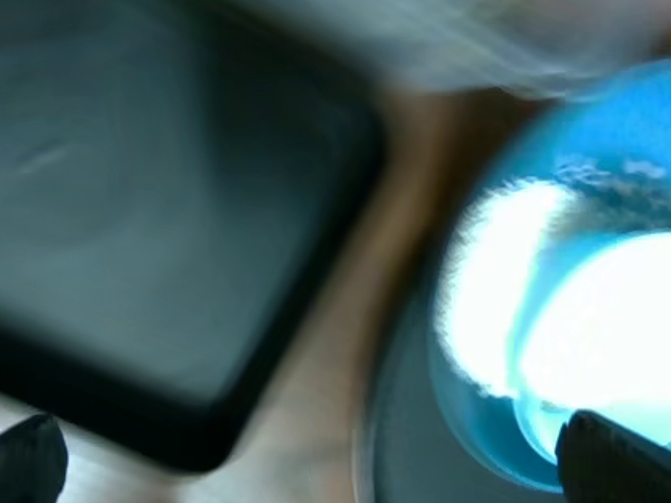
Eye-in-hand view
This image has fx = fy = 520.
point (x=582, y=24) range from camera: 28 cm
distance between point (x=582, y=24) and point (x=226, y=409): 27 cm
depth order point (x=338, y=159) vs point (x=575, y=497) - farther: point (x=338, y=159)
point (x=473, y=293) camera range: 24 cm
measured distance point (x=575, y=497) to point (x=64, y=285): 23 cm
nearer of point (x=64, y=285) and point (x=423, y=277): point (x=64, y=285)
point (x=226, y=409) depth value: 26 cm
